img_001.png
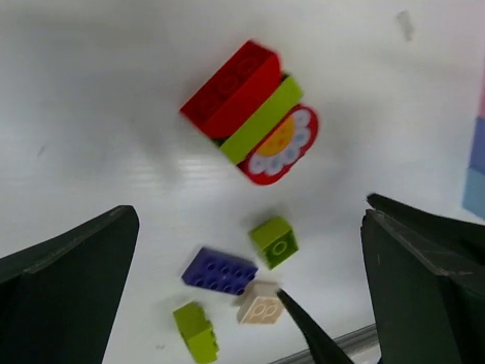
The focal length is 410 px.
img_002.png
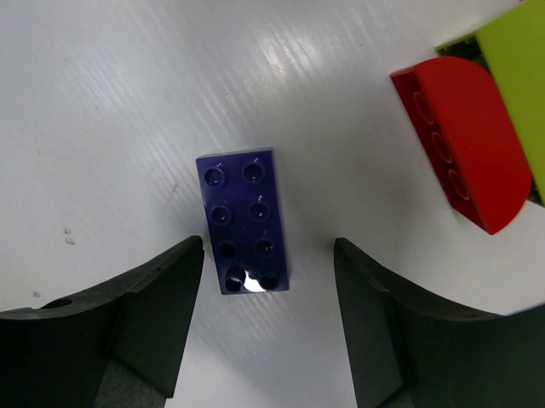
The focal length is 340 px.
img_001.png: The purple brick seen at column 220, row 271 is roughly 3.3 centimeters across.
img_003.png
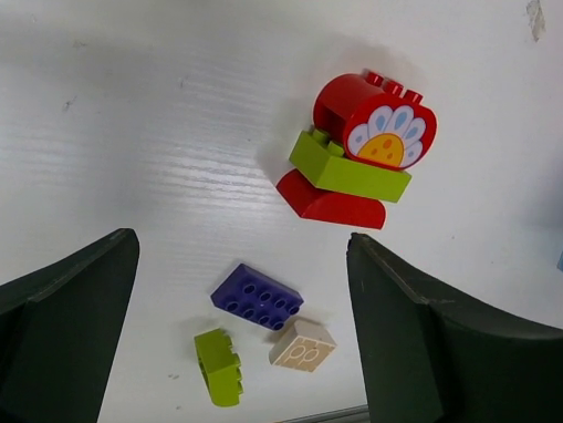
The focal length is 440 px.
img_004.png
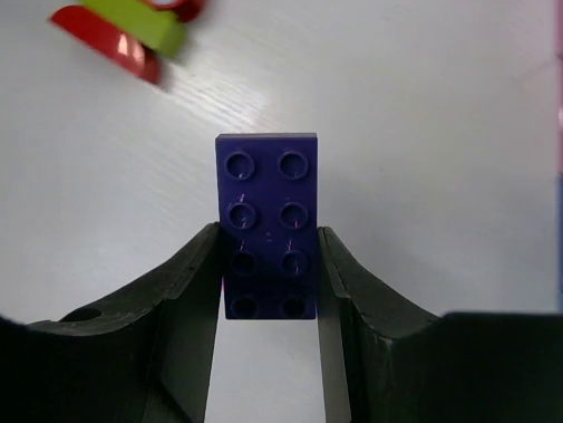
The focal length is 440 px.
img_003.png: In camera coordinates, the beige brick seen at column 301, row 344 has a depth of 31.6 centimeters.
